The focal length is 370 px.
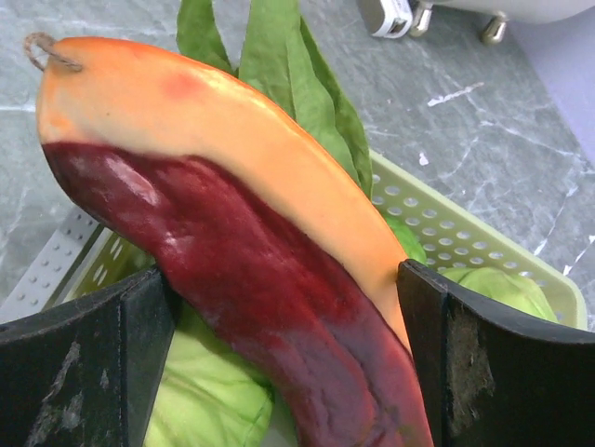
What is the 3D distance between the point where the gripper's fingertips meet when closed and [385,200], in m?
0.099

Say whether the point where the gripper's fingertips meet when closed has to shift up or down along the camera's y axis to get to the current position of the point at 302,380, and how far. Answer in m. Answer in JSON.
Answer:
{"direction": "down", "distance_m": 0.045}

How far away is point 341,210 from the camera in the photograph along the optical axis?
0.121 meters

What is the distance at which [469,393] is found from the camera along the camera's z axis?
3.37 inches

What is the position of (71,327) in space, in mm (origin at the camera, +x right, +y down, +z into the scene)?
(-51, 23, 79)

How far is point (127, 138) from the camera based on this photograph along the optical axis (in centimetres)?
10.0

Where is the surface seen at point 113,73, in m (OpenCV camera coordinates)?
(-0.051, -0.039, 0.096)

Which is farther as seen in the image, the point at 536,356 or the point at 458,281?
the point at 458,281

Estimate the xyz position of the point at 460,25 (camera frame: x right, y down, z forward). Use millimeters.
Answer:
(184, -230, 427)

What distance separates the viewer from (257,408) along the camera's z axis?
0.144 meters

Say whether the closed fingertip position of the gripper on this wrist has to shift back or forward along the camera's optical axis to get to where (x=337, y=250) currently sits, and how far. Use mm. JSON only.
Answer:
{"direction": "back", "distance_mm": 25}

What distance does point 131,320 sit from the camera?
10.5 cm

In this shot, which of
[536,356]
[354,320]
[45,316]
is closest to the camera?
[536,356]

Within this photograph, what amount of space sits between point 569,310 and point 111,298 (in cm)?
27.8

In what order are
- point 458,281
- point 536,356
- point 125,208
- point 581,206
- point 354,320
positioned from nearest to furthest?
1. point 536,356
2. point 125,208
3. point 354,320
4. point 458,281
5. point 581,206

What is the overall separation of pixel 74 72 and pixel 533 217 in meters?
0.422

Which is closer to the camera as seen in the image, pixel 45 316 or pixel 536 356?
pixel 536 356

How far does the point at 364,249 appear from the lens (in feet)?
0.420

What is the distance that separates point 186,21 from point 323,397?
0.162 metres

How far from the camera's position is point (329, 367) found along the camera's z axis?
141 millimetres

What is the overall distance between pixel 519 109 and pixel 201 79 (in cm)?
44.6

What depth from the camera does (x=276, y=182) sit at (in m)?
0.112

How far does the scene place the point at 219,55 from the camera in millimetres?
155

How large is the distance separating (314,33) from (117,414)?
0.322m

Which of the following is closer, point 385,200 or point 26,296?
point 26,296

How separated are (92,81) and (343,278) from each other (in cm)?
9.6

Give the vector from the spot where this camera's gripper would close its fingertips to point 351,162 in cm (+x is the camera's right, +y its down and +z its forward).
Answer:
(2.5, -4.4, 2.3)
